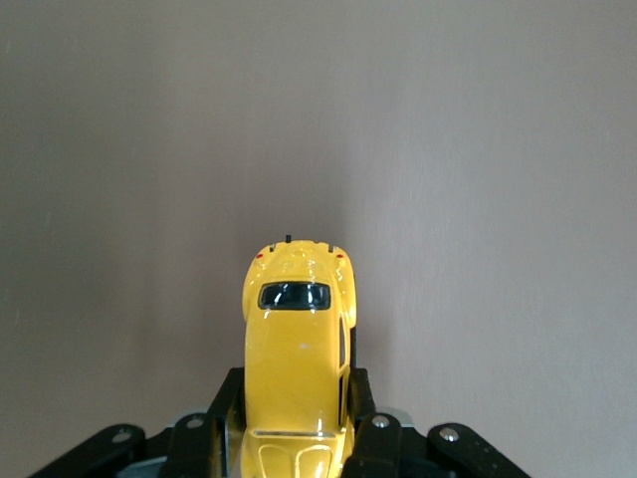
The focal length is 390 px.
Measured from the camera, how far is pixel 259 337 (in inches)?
5.22

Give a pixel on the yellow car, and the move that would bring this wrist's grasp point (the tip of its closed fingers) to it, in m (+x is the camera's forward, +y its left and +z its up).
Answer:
[297, 355], offset (-0.033, -0.002, 0.024)

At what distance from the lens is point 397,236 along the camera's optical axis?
196mm

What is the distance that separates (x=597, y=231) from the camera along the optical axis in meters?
0.191

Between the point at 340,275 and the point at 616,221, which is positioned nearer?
the point at 340,275

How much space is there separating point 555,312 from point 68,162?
26.5 cm

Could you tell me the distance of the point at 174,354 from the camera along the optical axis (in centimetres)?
20.2

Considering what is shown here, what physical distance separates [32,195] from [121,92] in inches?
2.89

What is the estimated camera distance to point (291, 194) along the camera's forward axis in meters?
0.198

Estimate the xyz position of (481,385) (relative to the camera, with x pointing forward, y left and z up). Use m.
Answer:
(0.195, -0.081, -0.072)

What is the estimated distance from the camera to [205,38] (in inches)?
7.88

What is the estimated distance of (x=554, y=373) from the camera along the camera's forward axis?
0.193 m

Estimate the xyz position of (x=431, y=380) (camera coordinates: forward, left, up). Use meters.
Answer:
(0.196, -0.056, -0.070)

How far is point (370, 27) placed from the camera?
7.72 inches

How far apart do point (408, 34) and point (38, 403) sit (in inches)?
10.83

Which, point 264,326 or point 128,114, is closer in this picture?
point 264,326

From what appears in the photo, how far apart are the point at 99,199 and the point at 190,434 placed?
145mm
